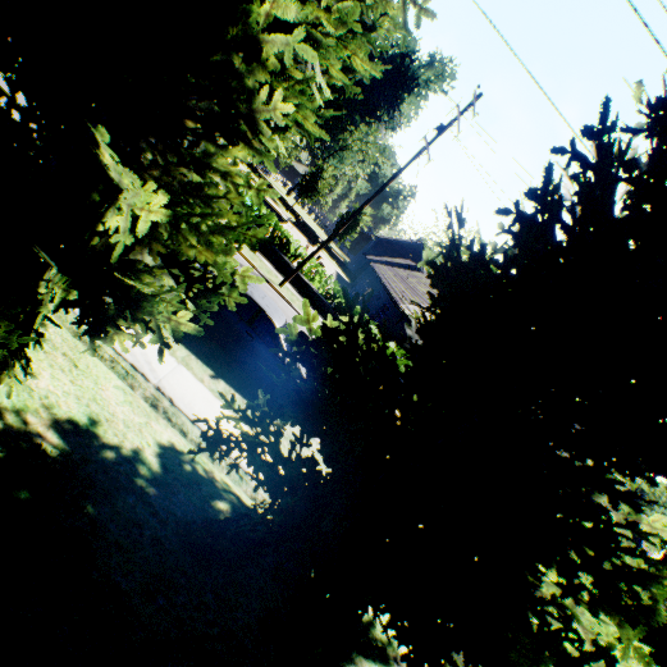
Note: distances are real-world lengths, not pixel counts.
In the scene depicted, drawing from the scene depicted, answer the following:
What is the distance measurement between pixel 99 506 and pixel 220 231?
3.15 metres

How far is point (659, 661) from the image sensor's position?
20.8 feet

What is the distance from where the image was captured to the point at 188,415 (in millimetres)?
7284

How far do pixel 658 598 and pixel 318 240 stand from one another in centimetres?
4420

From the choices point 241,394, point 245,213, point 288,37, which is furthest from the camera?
point 241,394

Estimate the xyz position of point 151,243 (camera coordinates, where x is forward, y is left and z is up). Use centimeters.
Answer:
(400, 182, 90)

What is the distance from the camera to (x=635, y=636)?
307cm

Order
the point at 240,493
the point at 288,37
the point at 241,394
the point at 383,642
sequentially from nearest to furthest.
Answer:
1. the point at 288,37
2. the point at 383,642
3. the point at 240,493
4. the point at 241,394

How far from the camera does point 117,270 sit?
4173 millimetres

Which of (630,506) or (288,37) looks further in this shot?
(630,506)

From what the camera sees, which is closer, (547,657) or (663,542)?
(547,657)

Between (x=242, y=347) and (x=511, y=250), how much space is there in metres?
6.19

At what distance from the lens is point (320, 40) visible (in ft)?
12.3

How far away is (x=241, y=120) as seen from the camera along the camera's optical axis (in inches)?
157

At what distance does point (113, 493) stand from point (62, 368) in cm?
220

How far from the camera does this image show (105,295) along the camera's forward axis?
465cm

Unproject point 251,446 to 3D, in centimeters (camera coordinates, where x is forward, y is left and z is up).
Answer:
(558, 113, -152)

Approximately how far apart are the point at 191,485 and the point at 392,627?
3193 mm

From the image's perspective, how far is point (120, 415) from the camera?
232 inches

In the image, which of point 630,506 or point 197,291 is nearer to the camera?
point 630,506

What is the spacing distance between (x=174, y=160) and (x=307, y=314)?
264cm

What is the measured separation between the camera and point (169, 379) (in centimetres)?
755

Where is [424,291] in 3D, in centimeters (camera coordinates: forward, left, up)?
(3251, -709, 341)
